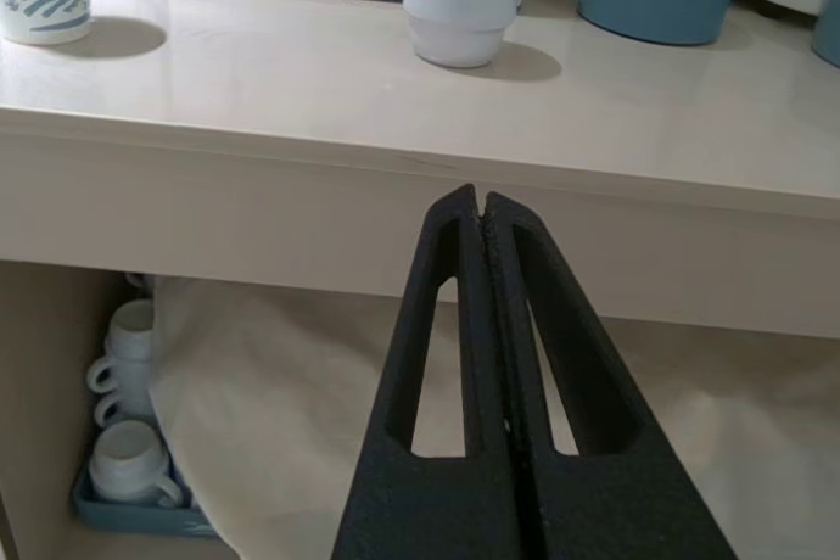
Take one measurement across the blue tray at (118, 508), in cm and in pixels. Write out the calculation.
Actual size ≈ 12.4 cm
Edges: (72, 491), (195, 537)
Size in pixels = sqrt((195 - 72)^2 + (537 - 491)^2) = 131 px
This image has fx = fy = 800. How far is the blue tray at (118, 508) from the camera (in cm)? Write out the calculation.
Depth = focal length * actual size / size in pixels = 800 * 12.4 / 131 = 75.7 cm
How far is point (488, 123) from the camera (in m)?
0.47
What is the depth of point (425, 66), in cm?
52.6
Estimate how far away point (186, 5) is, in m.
0.57
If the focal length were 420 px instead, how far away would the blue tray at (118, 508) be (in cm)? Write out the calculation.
Depth = focal length * actual size / size in pixels = 420 * 12.4 / 131 = 39.8 cm
